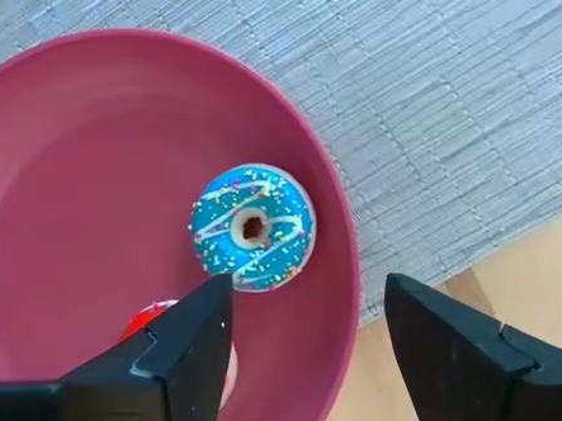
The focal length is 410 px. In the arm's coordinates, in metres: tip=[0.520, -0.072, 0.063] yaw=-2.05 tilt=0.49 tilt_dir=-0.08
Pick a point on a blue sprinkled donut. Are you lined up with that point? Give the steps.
Blue sprinkled donut: at (253, 227)
Where the gripper would land: (331, 290)
Gap right in the image ≈ -0.029 m
Gap up in the image ≈ 0.023 m
Image right, in the arm's axes = (cos(yaw), sin(yaw)) = (cos(-2.05), sin(-2.05)) = (-0.461, -0.887)
Image up, in the arm's axes = (-sin(yaw), cos(yaw)) = (0.887, -0.461)
Move = gap right × image right + gap up × image up = -0.029 × (-0.461, -0.887) + 0.023 × (0.887, -0.461) = (0.034, 0.015) m
Goal = tip + move = (0.520, -0.072) + (0.034, 0.015) = (0.554, -0.057) m
Distance to move = √(0.034² + 0.015²) = 0.037 m
Lined up (within 0.02 m)? 0.037 ≥ 0.02, so no
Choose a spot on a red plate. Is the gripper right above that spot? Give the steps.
Red plate: at (26, 228)
Where the gripper would land: (331, 290)
Gap right in the image ≈ -0.138 m
Gap up in the image ≈ 0.025 m
Image right, in the arm's axes = (cos(yaw), sin(yaw)) = (cos(-2.05), sin(-2.05)) = (-0.461, -0.887)
Image up, in the arm's axes = (-sin(yaw), cos(yaw)) = (0.887, -0.461)
Move = gap right × image right + gap up × image up = -0.138 × (-0.461, -0.887) + 0.025 × (0.887, -0.461) = (0.086, 0.111) m
Goal = tip + move = (0.520, -0.072) + (0.086, 0.111) = (0.606, 0.039) m
Distance to move = √(0.086² + 0.111²) = 0.140 m
Lined up (within 0.02 m)? 0.140 ≥ 0.02, so no
